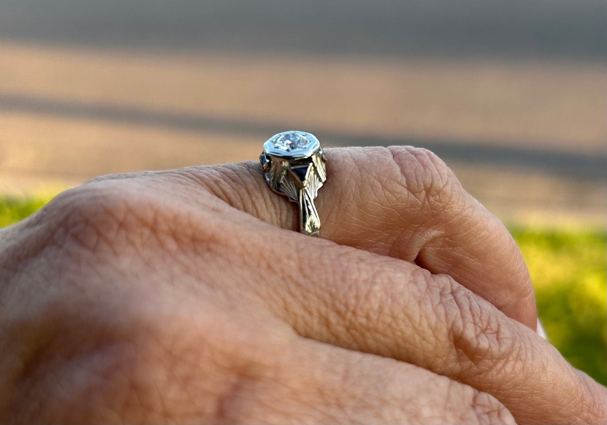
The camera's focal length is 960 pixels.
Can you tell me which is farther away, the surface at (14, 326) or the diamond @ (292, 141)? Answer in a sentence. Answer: Comparing how far the surface at (14, 326) and the diamond @ (292, 141) are from the camera, the farther is the diamond @ (292, 141).
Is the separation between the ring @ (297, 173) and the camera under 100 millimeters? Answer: No
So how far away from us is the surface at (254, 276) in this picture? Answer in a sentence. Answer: Looking through the camera, the surface at (254, 276) is about 138 millimeters away.
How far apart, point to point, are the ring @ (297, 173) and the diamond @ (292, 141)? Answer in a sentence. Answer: Between the ring @ (297, 173) and the diamond @ (292, 141), the distance is 7 millimeters.
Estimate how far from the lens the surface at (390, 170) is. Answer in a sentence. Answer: Measured from the camera, the surface at (390, 170) is 152 millimeters away.
